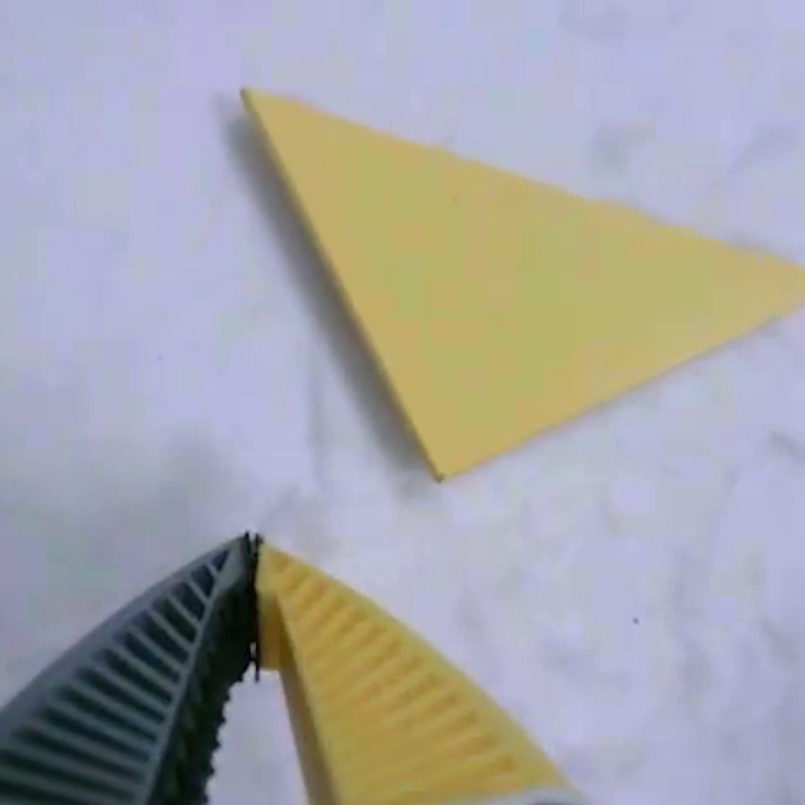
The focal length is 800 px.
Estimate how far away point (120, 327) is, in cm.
13.6
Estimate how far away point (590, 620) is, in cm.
13.8
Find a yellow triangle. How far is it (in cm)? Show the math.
Location: (514, 300)
Edge pixels: (445, 475), (538, 184)
Size in the image = √((538 - 445)² + (475 - 184)²) = 305 px
Real size ≈ 4.8 cm
Distance = focal length × real size / size in the image = 800 × 4.8 / 305 = 12.6 cm
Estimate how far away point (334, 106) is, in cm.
13.1
